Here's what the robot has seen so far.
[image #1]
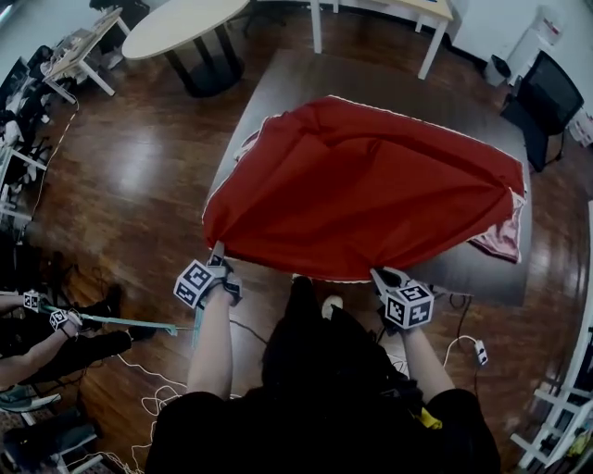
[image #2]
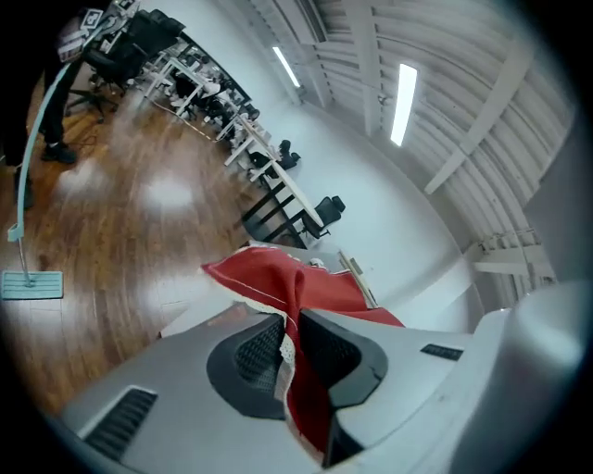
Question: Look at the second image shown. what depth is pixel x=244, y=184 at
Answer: 238 centimetres.

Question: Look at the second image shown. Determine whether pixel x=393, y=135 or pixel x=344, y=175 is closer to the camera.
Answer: Pixel x=393, y=135.

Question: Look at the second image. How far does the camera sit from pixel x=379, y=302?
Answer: 225 centimetres.

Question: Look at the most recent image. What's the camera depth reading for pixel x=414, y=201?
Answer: 212 centimetres.

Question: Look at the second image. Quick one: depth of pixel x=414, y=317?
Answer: 179 centimetres.

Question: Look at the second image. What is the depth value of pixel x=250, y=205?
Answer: 214 centimetres.

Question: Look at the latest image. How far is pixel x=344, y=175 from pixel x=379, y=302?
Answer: 262 centimetres.

